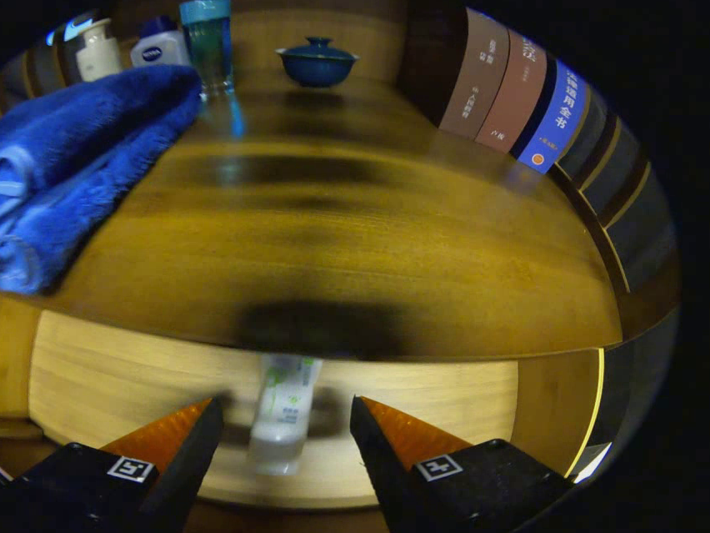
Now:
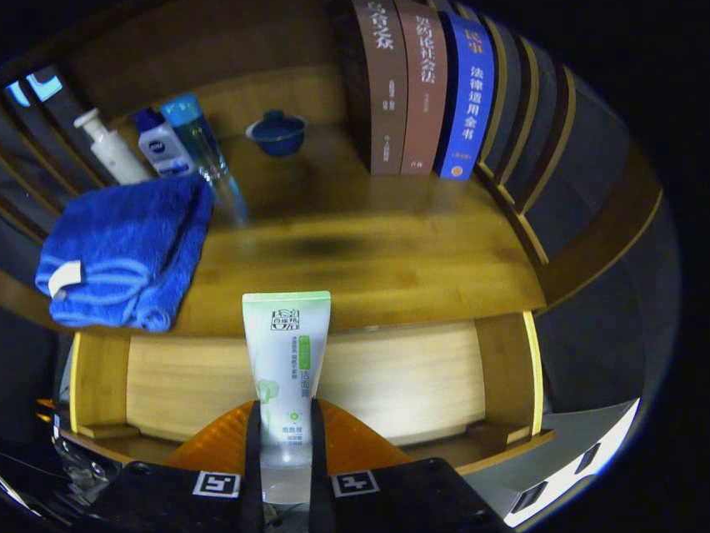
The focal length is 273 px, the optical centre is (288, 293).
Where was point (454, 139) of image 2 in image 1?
[545, 123]
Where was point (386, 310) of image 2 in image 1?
[490, 323]
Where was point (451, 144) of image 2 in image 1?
[541, 127]
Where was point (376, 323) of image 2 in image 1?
[476, 346]
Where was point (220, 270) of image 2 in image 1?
[173, 194]
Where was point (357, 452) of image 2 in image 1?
on the gripper
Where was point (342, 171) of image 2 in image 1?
[397, 115]
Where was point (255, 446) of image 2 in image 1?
on the gripper
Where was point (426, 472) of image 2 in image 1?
on the gripper
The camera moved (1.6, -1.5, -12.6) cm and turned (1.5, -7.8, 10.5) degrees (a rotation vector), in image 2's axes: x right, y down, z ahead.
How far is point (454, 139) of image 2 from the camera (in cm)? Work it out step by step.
Match in image 1: (545, 123)
Lens distortion: too large to triangulate
Estimated depth ~ 18.8 cm
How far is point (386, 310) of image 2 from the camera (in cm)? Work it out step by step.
Match in image 1: (490, 323)
Lens distortion: too large to triangulate
Estimated depth ~ 19.9 cm
